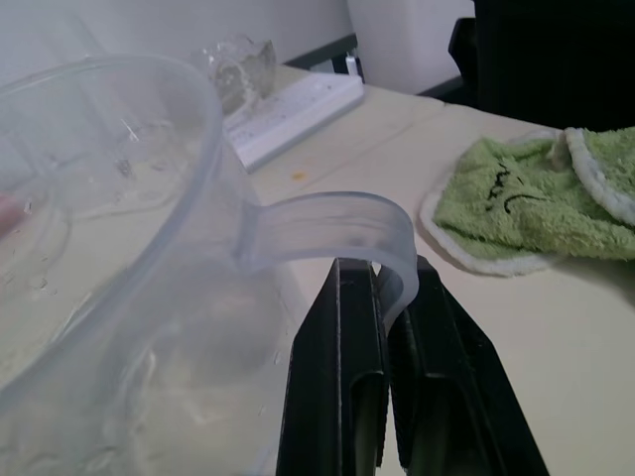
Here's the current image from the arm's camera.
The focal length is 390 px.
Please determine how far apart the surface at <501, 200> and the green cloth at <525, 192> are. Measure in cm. It's about 1.3 cm.
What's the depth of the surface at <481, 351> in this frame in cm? About 6.4 cm.
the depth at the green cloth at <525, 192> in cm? Roughly 22.4 cm from the viewpoint.
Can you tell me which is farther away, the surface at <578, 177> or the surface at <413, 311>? The farther one is the surface at <578, 177>.
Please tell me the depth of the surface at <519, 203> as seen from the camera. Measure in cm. The surface at <519, 203> sits about 21.9 cm away.
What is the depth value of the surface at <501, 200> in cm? 23.0 cm from the camera.
